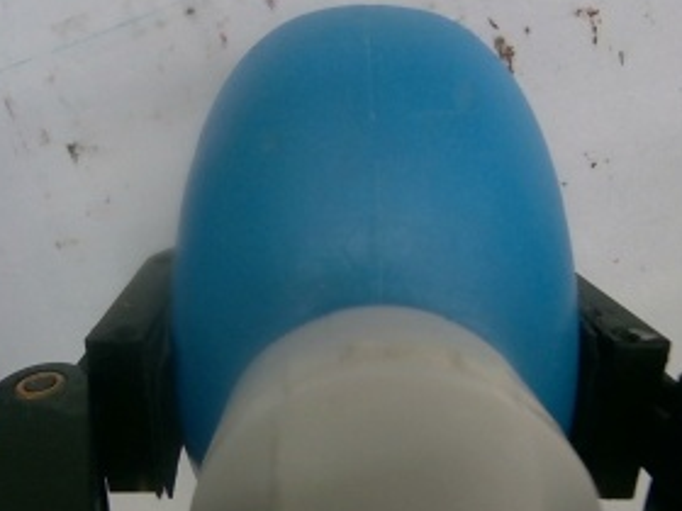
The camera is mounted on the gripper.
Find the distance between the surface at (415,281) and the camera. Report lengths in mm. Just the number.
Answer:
70
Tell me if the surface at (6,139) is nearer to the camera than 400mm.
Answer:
Yes
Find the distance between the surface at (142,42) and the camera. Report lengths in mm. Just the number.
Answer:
205
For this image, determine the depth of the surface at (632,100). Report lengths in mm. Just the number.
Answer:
216
